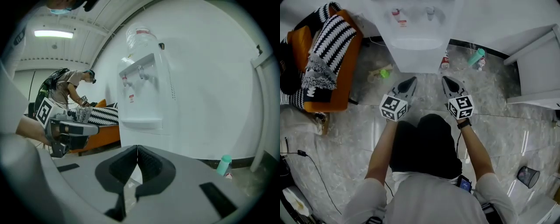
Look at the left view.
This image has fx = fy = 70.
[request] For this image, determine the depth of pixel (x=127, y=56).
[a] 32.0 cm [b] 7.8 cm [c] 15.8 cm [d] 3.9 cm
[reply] a
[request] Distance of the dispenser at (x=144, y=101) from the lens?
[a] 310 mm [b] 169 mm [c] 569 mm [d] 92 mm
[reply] a
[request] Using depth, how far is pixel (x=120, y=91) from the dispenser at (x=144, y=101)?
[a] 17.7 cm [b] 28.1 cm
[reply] a
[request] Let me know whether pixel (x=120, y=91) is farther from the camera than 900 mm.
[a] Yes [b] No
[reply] b
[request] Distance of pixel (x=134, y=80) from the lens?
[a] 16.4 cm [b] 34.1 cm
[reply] b
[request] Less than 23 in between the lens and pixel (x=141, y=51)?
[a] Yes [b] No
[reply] a
